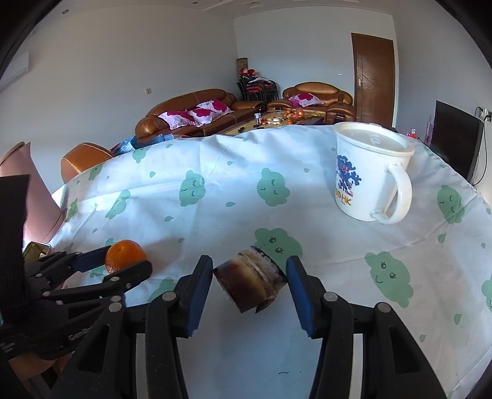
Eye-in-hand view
Query: What width must the gripper clear to close on the brown layered cake slice at 251,281? Use millimeters.
Result: Approximately 33 mm.
Query: Which is farther from the spot the photo was taken from, the white mug at 369,172 or the brown layered cake slice at 251,281?
Result: I'd go with the white mug.
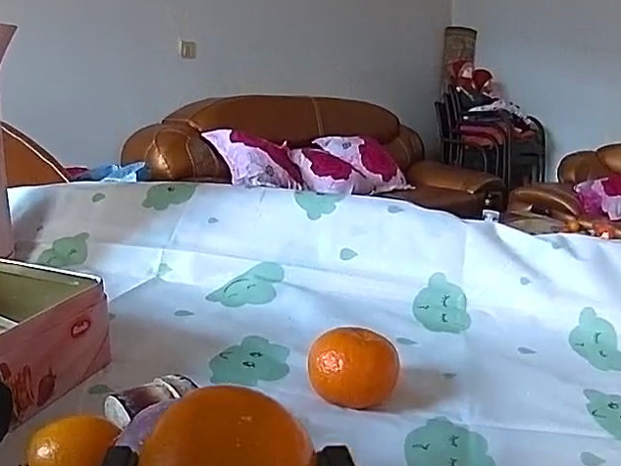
Query: What width must the gripper clear to close on the mandarin at 352,366? Use millimeters.
Result: Approximately 48 mm.
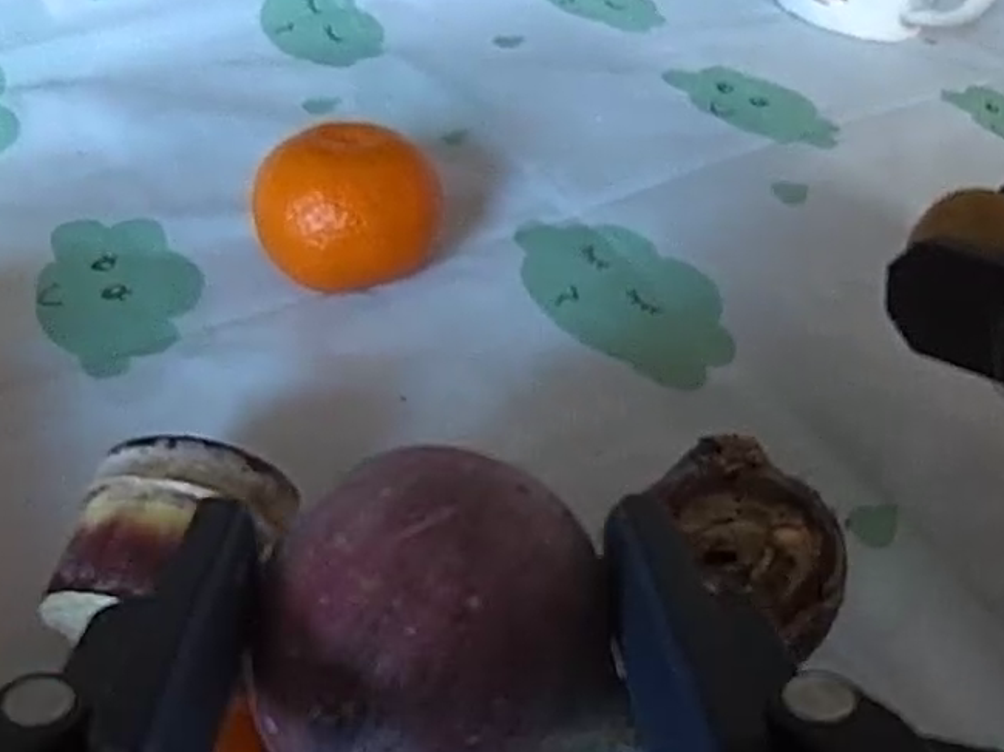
Query: What width must the gripper clear to close on the orange at 349,207? Use millimeters.
Result: Approximately 47 mm.
